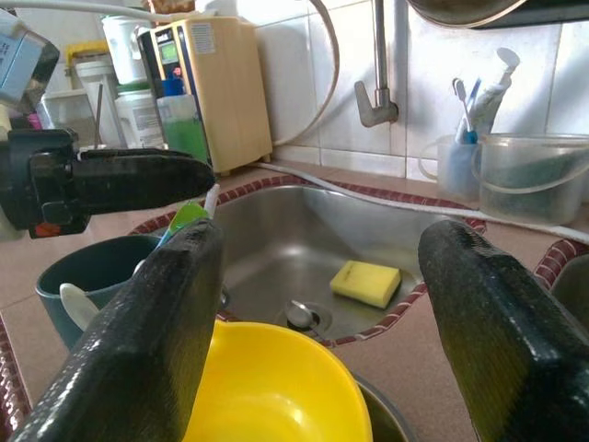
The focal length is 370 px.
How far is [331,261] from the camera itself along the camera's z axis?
676 millimetres

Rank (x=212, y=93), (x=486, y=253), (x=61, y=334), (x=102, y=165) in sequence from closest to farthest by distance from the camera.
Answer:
(x=486, y=253) < (x=102, y=165) < (x=61, y=334) < (x=212, y=93)

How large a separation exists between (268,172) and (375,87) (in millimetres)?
272

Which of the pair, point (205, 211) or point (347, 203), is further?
point (347, 203)

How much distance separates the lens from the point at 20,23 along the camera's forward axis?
0.569ft

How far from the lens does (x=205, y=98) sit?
663 millimetres

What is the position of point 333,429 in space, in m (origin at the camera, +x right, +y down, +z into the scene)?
(0.019, 0.102, 0.175)

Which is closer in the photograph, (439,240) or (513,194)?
(439,240)

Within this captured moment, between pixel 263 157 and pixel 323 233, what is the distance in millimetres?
231

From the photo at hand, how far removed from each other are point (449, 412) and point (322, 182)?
0.472 meters

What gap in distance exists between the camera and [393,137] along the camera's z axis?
0.618m

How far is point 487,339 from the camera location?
0.216 feet

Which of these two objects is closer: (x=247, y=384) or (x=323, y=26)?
(x=247, y=384)

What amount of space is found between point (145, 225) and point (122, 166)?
39.8cm

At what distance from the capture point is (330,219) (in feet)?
2.162

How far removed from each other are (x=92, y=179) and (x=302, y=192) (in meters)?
0.507

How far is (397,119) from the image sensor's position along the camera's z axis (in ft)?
1.970

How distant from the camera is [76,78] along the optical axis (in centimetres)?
104.3

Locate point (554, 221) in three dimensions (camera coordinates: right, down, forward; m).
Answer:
(0.277, 0.006, 0.390)

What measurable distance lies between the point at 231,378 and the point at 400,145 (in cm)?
50.7

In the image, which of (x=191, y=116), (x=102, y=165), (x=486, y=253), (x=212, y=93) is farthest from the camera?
(x=212, y=93)

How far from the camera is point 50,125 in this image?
0.836 m

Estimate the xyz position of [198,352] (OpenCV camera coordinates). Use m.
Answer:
(-0.020, 0.028, 0.077)
